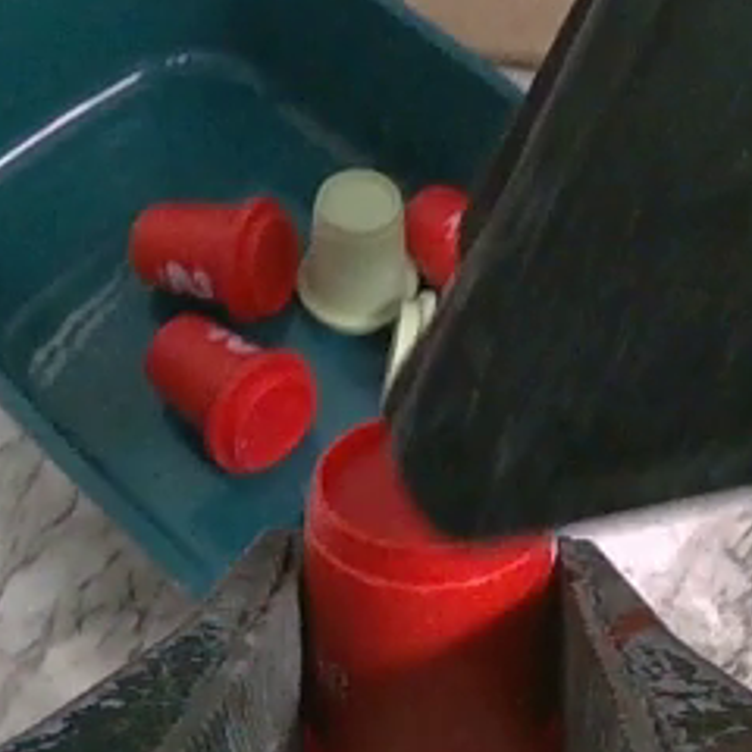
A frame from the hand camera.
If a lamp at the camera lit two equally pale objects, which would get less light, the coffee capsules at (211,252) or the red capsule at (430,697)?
the coffee capsules
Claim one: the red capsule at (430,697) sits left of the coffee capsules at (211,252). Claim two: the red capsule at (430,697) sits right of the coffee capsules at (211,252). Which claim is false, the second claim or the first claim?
the first claim
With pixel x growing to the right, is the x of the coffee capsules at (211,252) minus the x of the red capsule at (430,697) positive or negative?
negative
